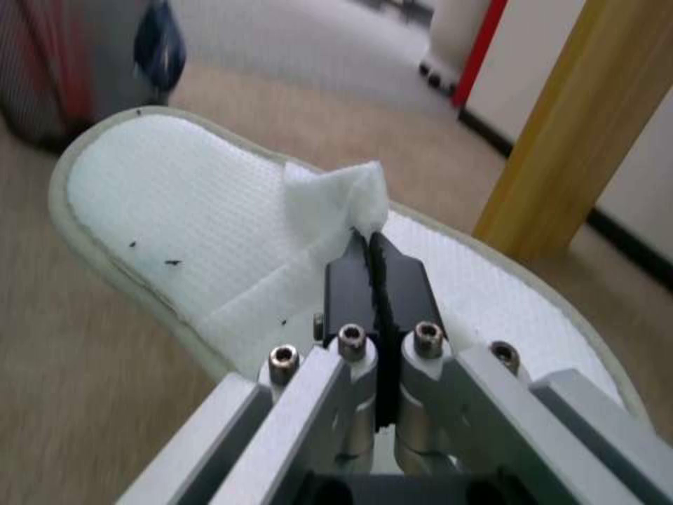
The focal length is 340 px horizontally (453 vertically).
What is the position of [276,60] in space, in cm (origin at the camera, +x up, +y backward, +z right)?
(41.4, -99.8, -17.5)

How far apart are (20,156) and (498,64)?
133.8 cm

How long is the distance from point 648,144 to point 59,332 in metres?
1.280

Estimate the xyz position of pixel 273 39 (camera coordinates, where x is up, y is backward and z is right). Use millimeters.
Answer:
(533, -1156, -213)

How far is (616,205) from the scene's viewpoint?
0.973m

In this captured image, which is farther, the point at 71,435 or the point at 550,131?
the point at 550,131

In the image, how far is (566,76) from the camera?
485mm

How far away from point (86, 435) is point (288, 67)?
0.890 m

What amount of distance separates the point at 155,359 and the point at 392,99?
3.471ft

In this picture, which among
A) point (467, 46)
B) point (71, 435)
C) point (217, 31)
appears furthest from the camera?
point (467, 46)

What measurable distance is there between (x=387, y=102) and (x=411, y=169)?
1.335 ft

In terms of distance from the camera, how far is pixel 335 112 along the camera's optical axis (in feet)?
2.876

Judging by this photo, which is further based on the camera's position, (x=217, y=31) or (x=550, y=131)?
(x=217, y=31)

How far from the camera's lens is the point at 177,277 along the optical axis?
145mm

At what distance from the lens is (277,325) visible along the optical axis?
136 millimetres

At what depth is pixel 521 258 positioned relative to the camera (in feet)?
2.344

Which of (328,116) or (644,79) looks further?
(328,116)

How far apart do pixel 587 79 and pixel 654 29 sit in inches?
5.85

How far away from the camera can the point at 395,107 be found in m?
1.136

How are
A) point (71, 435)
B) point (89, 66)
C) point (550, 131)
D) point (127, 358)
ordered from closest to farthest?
point (71, 435), point (127, 358), point (89, 66), point (550, 131)

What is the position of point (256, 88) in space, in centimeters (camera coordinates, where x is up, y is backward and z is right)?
(27.6, -78.2, -18.4)

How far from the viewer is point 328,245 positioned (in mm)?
145

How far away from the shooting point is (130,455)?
9.83 inches
